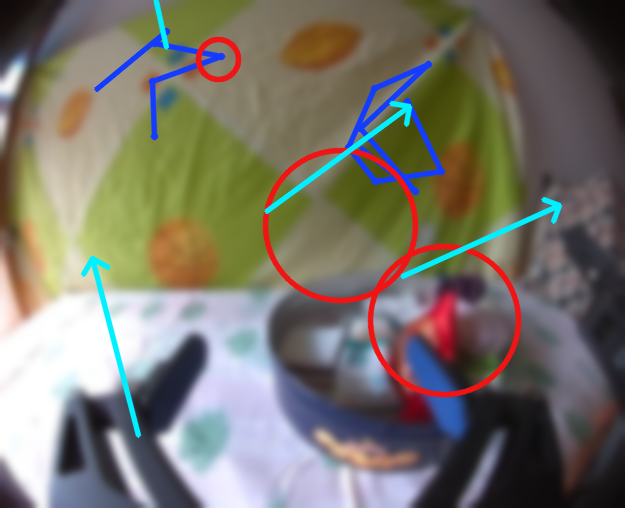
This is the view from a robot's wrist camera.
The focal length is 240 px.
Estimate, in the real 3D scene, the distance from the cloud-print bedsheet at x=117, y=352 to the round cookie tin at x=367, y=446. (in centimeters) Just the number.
33.1
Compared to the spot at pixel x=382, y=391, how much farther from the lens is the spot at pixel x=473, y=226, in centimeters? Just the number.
25.5
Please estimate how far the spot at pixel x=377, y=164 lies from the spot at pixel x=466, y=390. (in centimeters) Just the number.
39.0
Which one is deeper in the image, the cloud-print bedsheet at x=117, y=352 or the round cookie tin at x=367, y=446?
cloud-print bedsheet
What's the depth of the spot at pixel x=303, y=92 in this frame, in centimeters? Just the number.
31.2
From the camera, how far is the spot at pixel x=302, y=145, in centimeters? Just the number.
34.6
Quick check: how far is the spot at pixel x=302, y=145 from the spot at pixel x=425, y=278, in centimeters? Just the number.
27.7
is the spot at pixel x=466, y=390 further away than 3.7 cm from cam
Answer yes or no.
Yes.
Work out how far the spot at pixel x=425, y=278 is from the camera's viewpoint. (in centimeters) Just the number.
31.2
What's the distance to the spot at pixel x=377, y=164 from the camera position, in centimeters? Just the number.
37.5
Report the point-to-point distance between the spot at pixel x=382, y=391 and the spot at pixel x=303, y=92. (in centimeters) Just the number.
41.5
